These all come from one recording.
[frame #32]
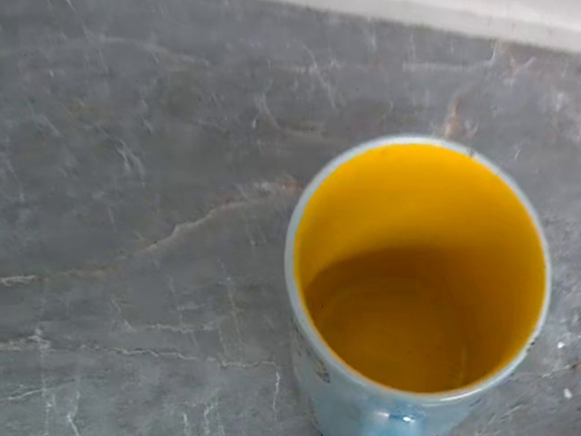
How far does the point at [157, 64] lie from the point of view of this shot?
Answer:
Somewhere near 363 millimetres.
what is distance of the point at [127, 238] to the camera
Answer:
About 319 millimetres from the camera.
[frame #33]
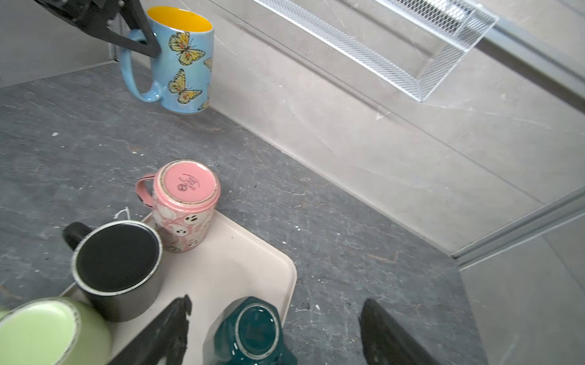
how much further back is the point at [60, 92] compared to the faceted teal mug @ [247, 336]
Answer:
216 millimetres behind.
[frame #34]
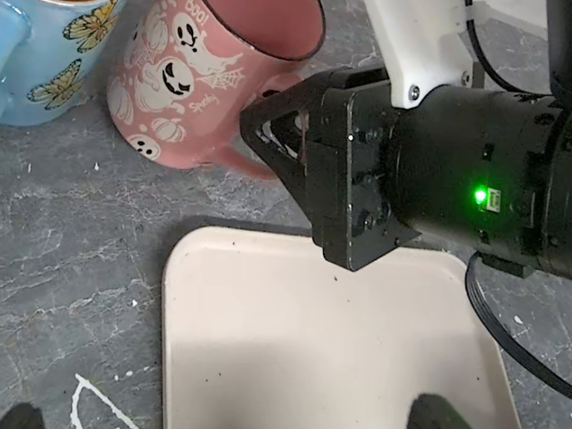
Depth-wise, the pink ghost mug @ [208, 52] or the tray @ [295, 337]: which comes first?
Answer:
The pink ghost mug sits closer.
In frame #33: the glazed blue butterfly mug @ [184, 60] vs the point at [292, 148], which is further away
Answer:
That's the point at [292, 148].
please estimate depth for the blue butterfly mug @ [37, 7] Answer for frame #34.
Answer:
About 219 millimetres from the camera.
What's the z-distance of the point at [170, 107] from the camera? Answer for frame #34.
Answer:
The camera is 295 millimetres from the point at [170, 107].
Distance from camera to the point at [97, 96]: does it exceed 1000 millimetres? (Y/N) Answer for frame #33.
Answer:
N
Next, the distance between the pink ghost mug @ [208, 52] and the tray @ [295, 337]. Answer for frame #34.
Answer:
My estimate is 186 millimetres.
